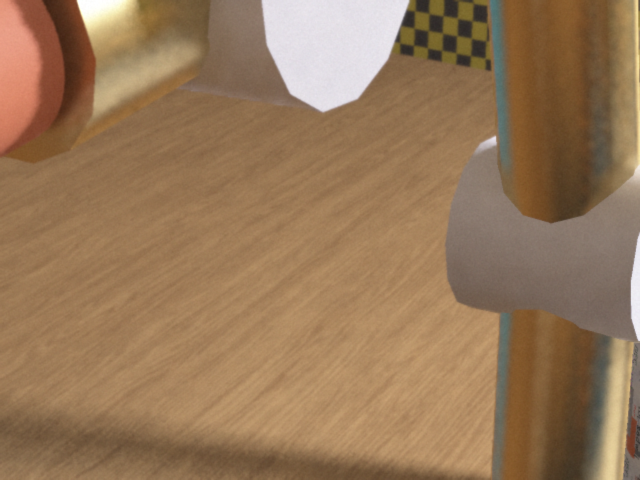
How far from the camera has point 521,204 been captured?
2.153 ft

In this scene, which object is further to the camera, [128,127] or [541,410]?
[128,127]

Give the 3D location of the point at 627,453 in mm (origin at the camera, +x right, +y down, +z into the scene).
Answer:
(140, 97, 796)

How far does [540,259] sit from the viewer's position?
655 mm

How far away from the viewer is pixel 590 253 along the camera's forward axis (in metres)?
0.65

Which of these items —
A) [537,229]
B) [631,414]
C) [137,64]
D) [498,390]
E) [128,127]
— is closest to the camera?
[137,64]

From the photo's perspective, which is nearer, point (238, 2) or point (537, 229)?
point (238, 2)

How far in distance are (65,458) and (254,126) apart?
1.79 metres

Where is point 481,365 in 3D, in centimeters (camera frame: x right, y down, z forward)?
(25.1, 19.5, 271.3)

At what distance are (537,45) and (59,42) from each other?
1.006 ft

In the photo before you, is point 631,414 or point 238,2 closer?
point 238,2

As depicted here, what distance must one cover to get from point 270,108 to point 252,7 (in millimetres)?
3883

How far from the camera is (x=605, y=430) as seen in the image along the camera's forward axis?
2.253 ft

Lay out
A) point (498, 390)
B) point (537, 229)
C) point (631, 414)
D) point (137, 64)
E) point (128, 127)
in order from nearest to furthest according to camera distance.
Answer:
point (137, 64) < point (537, 229) < point (498, 390) < point (631, 414) < point (128, 127)

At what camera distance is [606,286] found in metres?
0.64

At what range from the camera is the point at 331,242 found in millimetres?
3271

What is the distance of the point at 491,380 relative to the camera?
265.8 cm

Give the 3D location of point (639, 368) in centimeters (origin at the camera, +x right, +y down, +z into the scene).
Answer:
(14.2, 5.7, 77.5)

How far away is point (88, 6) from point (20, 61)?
1.8 centimetres

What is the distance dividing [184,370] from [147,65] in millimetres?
2339

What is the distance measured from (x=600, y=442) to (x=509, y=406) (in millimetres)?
38

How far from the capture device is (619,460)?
701 millimetres

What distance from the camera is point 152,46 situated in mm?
352
